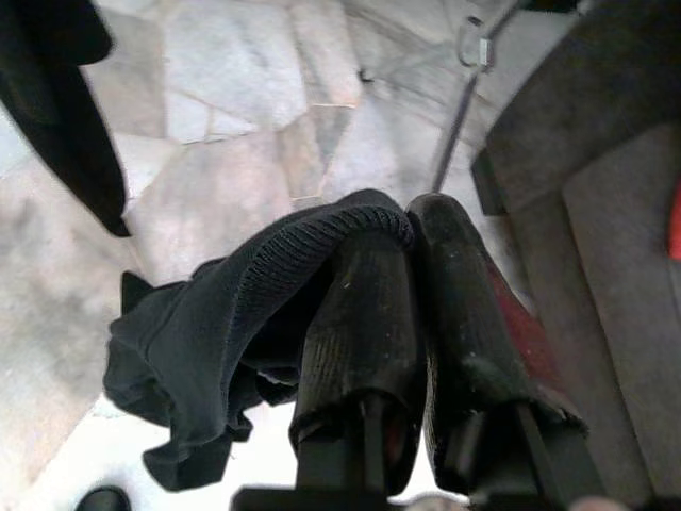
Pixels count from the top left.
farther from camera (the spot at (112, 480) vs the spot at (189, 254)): spot at (189, 254)
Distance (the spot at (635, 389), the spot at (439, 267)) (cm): 66.6
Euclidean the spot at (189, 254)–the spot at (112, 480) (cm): 33.7
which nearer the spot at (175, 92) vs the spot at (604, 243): spot at (604, 243)
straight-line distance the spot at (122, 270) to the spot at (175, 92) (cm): 36.0
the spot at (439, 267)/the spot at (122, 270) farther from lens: spot at (122, 270)
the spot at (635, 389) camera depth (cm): 58.2
